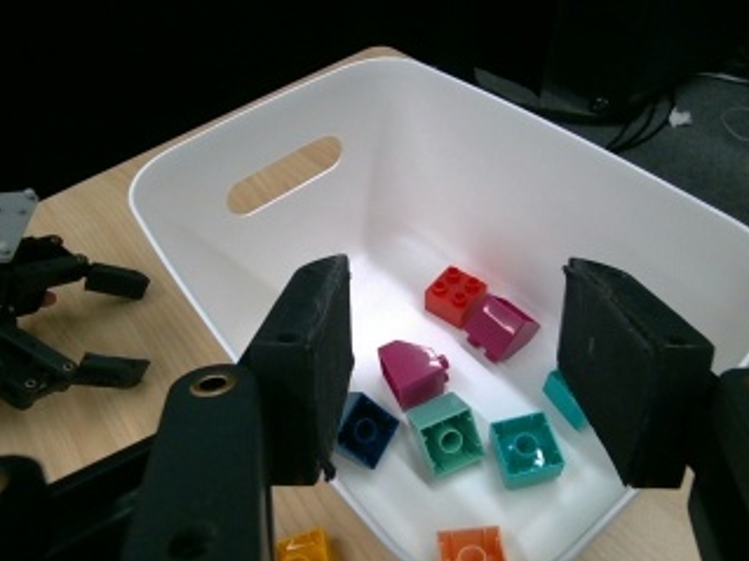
The image puts the dark blue block at (367, 428) at a depth of 11.7 inches.
The image puts the red block at (454, 292) at a depth of 13.7 inches.
The red block at (454, 292) has a width of 1.3 inches.
